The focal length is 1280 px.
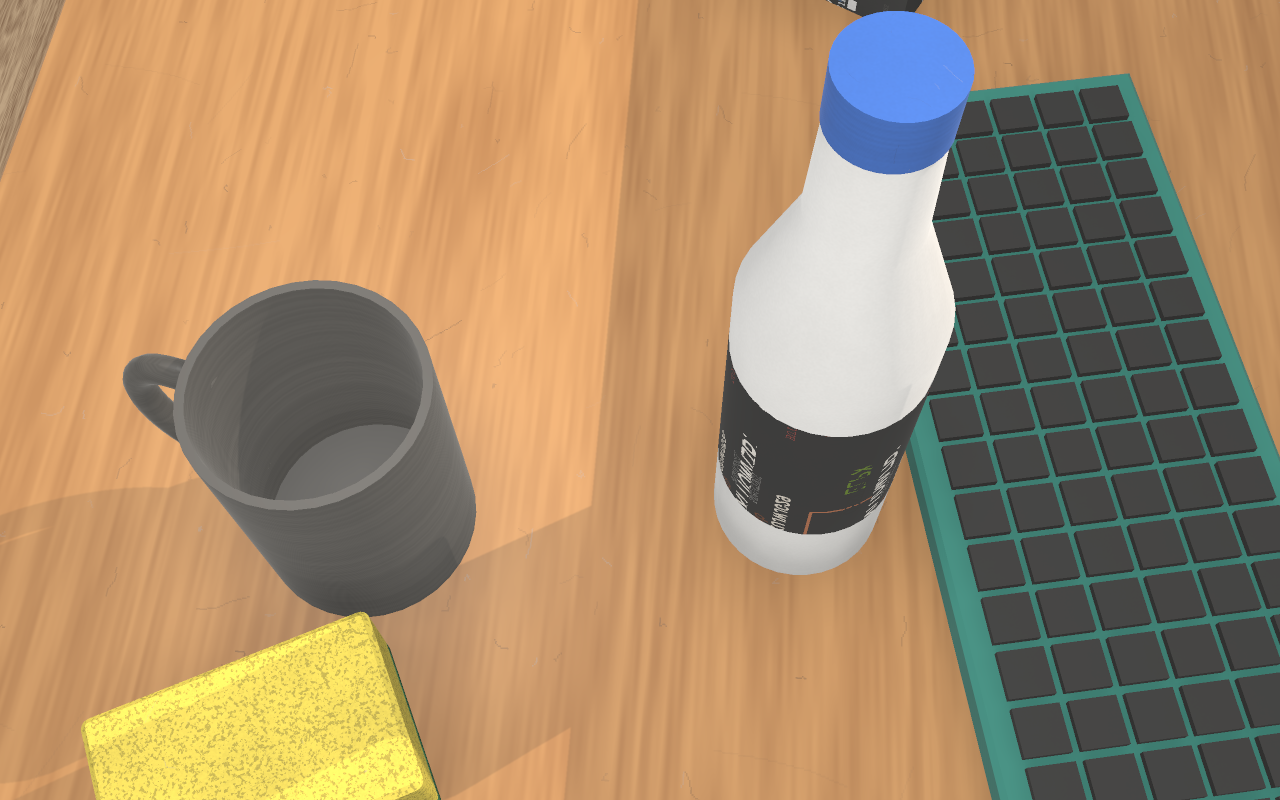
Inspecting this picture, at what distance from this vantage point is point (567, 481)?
0.475m

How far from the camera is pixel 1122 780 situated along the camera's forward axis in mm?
407

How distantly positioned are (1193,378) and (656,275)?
0.206m

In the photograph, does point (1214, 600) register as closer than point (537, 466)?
Yes

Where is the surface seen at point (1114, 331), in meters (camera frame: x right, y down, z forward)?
(0.179, -0.026, 0.484)

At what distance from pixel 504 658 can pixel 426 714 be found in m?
0.032

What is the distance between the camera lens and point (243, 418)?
42.7cm

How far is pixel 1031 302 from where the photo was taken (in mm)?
487

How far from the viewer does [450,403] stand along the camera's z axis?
0.490 metres

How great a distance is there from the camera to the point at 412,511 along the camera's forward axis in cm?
39.8

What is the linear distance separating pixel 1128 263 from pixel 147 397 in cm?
36.2

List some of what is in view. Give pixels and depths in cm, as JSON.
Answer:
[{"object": "bottle", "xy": [843, 304], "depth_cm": 31.3}]

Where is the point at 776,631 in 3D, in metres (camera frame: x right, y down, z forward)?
(0.048, 0.081, 0.448)

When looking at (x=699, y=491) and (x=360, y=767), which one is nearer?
(x=360, y=767)

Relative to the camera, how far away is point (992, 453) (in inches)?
18.20

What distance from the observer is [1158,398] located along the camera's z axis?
468 millimetres

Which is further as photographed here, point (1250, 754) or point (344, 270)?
point (344, 270)

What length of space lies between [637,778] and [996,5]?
1.232 ft
